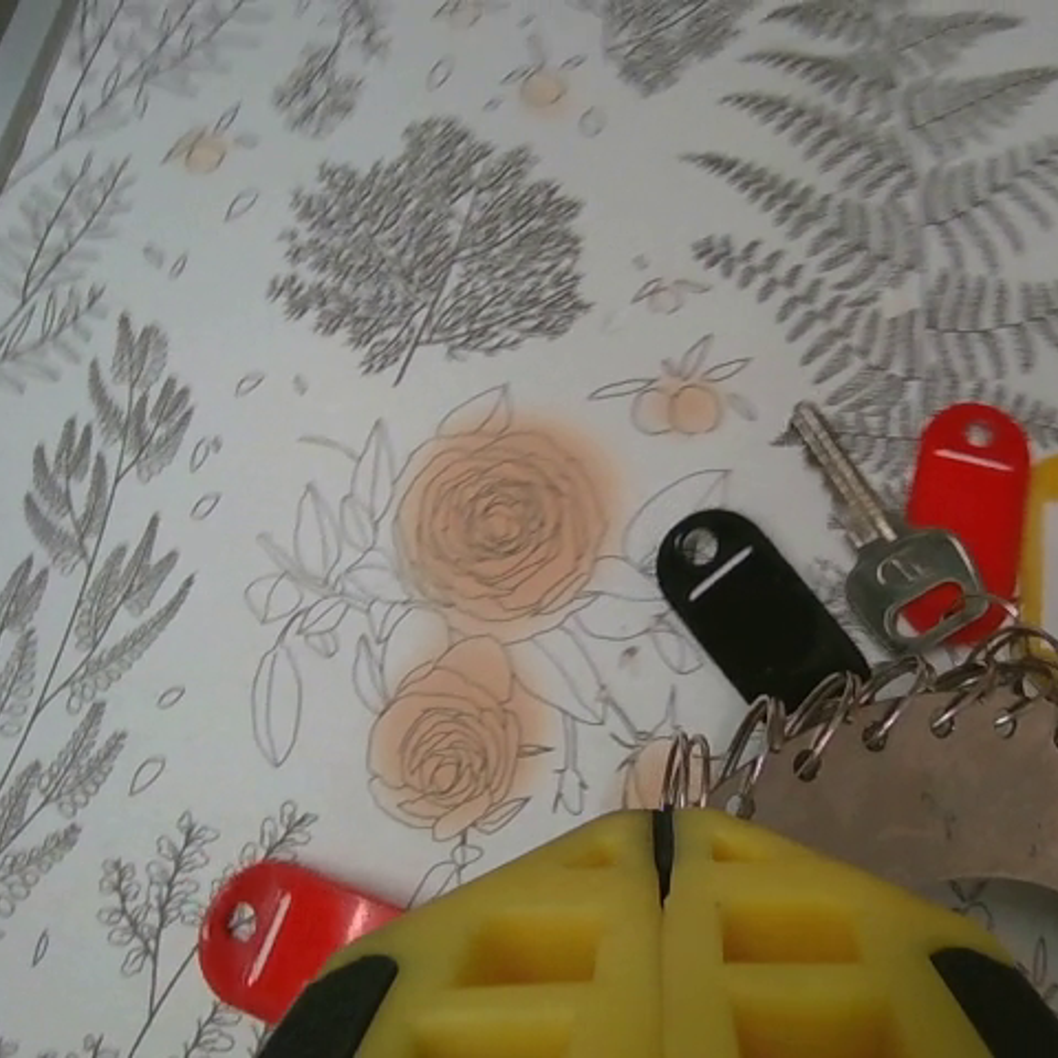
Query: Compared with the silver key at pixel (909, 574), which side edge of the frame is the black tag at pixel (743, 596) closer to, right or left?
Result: Left
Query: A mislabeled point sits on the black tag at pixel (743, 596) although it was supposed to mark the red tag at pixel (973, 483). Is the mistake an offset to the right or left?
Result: Left
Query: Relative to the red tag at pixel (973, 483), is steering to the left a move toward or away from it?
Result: Away from
